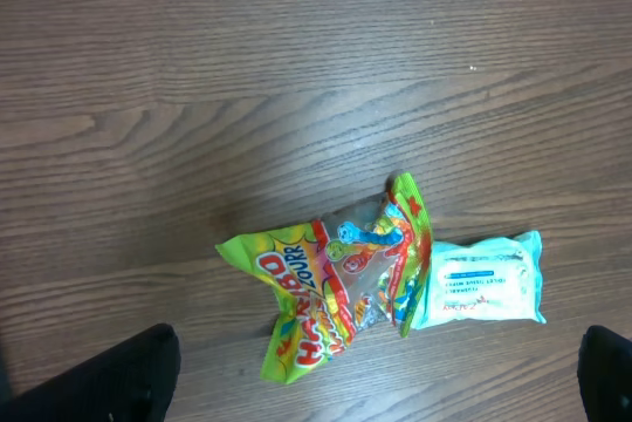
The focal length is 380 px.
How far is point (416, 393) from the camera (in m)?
0.369
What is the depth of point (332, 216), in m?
0.332
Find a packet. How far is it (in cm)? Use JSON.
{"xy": [485, 281], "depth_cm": 33.4}
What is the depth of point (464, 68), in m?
0.338
